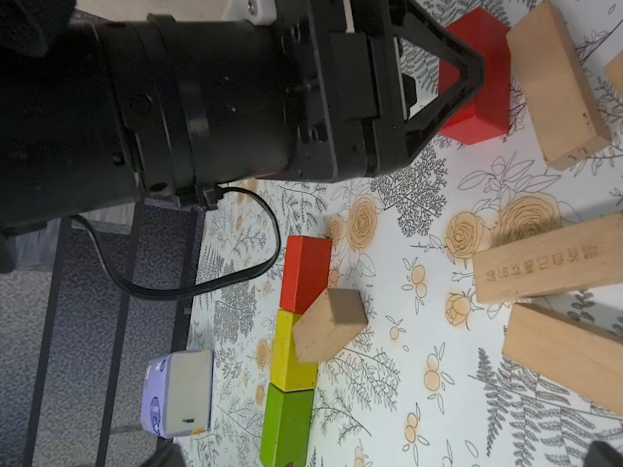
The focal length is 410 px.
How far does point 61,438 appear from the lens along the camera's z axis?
2.307 feet

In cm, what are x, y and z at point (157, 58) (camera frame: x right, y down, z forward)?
(-4.6, -5.1, 13.6)

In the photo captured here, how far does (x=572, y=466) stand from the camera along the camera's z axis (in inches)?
6.25

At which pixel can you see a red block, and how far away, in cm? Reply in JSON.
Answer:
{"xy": [480, 120], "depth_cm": 19.7}

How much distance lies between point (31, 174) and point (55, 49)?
34mm

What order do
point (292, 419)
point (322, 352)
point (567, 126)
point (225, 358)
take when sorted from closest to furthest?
point (567, 126), point (322, 352), point (292, 419), point (225, 358)

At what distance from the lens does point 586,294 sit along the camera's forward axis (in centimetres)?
16.1

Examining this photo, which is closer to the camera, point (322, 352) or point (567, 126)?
point (567, 126)

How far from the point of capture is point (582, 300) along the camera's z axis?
0.533 ft

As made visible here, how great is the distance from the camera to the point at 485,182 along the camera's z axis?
0.712ft

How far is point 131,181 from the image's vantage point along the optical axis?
142 millimetres

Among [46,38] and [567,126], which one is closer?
[46,38]

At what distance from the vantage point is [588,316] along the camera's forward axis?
159 millimetres

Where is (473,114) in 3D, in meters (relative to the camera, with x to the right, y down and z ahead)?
(0.083, -0.057, 0.196)

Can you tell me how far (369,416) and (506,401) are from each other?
0.384ft

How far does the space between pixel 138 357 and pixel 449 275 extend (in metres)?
0.657

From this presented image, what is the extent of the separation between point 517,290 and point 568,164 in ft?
0.196

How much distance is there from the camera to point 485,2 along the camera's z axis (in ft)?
0.760
